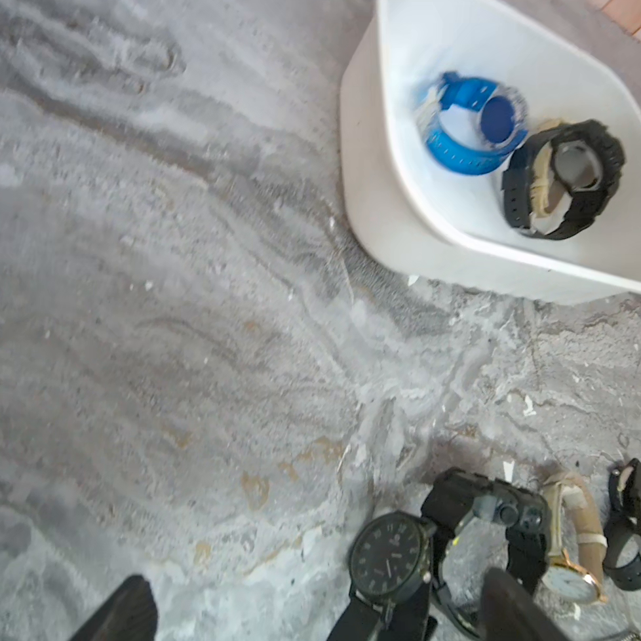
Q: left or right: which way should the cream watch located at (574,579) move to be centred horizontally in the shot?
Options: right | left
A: left
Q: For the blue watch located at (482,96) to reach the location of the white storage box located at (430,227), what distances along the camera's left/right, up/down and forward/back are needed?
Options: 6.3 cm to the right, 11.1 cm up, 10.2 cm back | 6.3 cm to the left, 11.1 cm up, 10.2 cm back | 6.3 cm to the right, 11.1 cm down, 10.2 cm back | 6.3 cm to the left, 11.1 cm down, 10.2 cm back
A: 6.3 cm to the left, 11.1 cm down, 10.2 cm back
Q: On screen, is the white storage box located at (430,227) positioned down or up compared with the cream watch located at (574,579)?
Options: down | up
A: up
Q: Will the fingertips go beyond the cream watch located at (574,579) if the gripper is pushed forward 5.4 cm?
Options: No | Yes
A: No
